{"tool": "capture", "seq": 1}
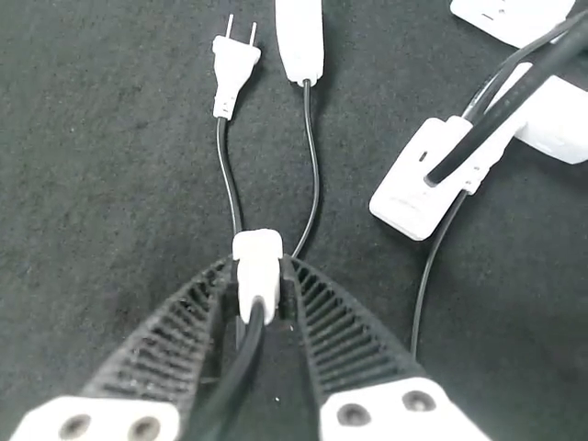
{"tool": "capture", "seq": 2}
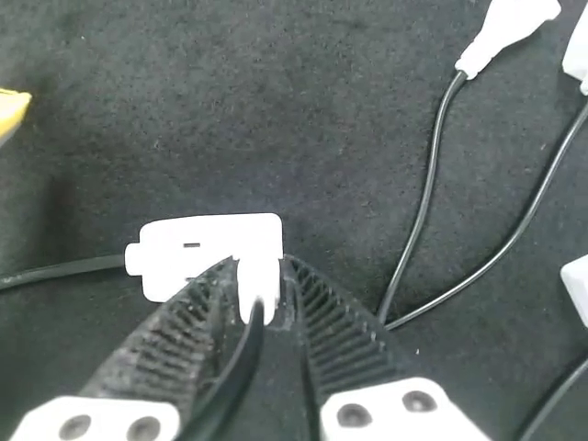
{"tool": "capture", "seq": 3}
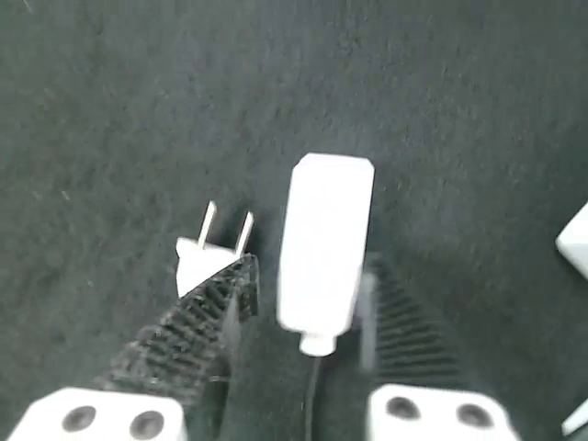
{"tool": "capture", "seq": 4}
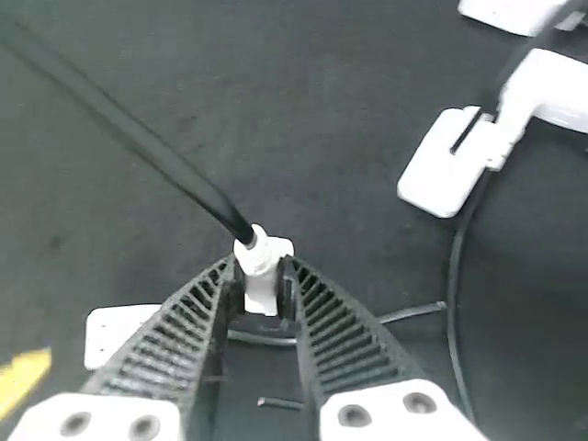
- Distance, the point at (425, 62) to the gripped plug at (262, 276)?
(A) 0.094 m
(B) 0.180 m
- B
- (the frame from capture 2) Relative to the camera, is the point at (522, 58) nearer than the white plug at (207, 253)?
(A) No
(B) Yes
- A
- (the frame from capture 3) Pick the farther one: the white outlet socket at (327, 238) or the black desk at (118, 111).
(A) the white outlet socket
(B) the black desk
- B
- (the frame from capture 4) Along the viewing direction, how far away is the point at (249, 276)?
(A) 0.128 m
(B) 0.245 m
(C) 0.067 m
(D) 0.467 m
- A
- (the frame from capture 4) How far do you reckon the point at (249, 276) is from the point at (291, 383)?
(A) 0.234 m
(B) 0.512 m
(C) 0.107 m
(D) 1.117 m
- C
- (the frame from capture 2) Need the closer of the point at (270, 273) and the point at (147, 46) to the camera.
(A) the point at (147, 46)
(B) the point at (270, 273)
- B
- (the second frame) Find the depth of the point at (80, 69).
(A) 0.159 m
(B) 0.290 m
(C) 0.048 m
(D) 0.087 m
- A
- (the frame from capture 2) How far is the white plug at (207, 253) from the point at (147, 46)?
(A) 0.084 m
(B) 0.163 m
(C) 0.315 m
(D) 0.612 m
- A
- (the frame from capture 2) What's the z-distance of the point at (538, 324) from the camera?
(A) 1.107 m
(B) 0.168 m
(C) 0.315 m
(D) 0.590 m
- B
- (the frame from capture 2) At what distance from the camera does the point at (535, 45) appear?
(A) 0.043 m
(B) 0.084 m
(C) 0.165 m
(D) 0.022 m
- C
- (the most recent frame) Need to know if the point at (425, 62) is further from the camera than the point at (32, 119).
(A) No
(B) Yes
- A
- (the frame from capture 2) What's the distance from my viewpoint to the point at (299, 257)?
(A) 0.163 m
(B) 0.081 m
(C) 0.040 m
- A
